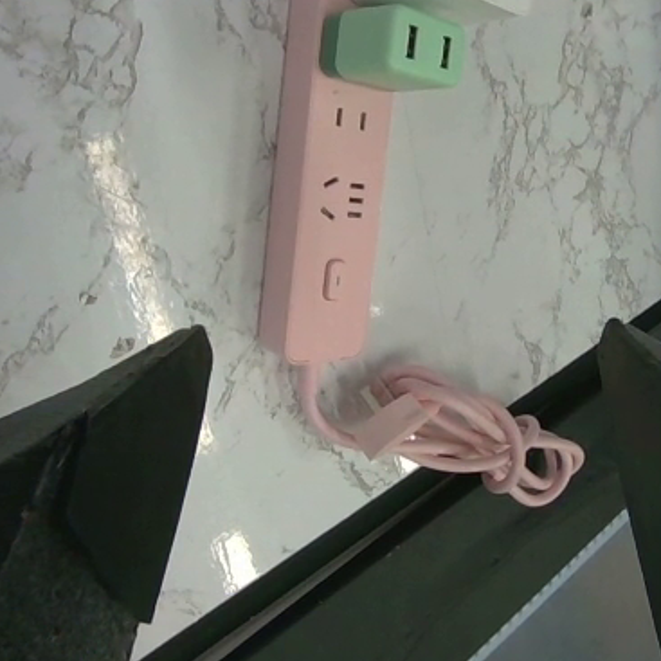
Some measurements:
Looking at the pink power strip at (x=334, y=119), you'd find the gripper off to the right in this shot.
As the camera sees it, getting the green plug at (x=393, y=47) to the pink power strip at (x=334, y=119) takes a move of 0.03 meters to the left, 0.02 meters down and 0.04 meters forward.
